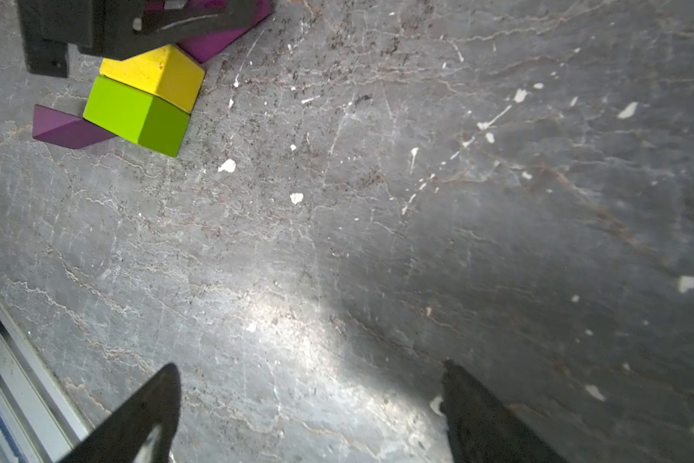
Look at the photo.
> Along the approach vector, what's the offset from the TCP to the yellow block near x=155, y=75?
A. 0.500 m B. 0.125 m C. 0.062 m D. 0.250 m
B
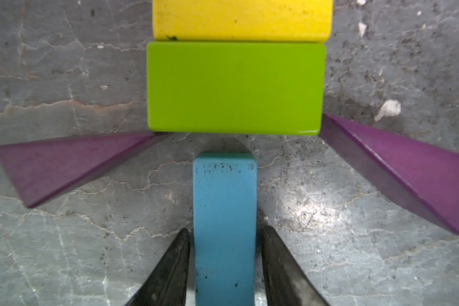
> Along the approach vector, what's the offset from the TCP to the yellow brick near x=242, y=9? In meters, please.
0.008 m
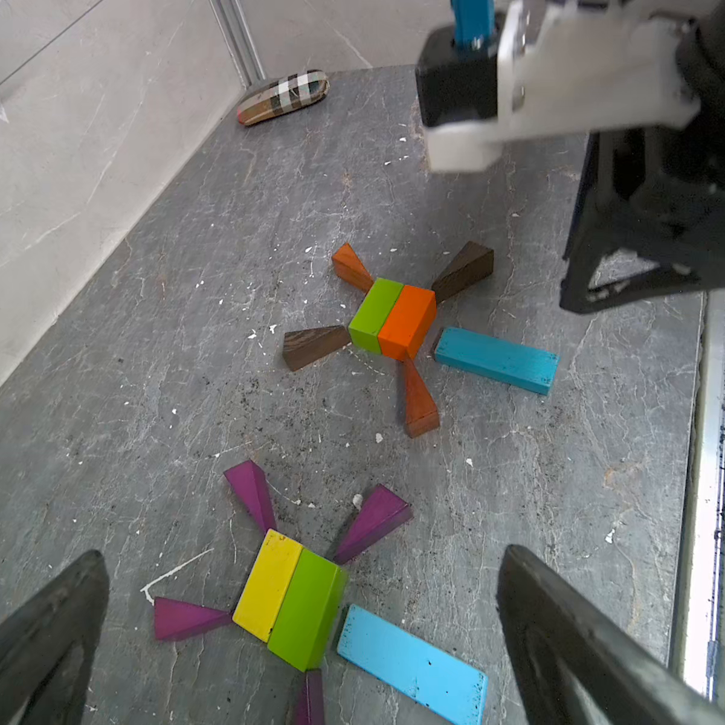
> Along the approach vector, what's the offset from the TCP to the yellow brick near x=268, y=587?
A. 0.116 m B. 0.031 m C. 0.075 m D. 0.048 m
A
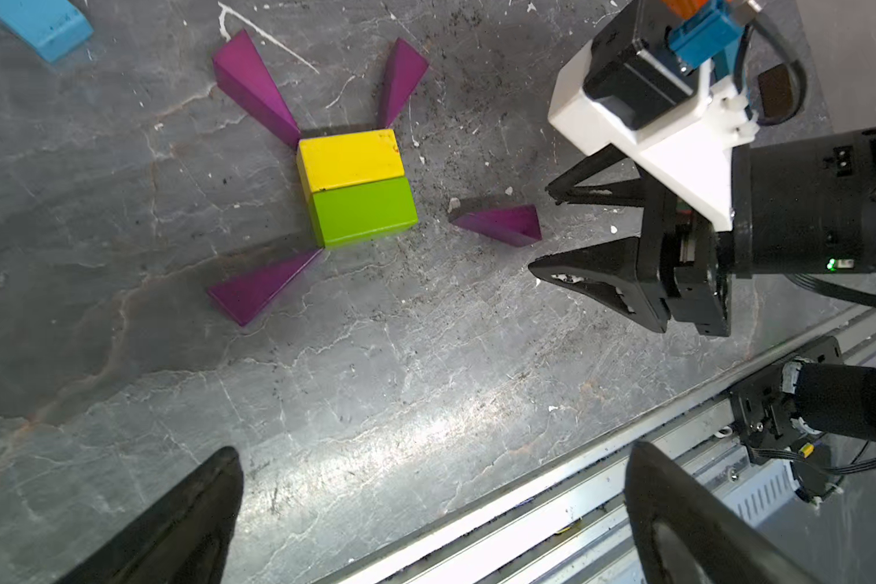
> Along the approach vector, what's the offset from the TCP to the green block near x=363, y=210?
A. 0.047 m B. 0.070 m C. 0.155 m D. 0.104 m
C
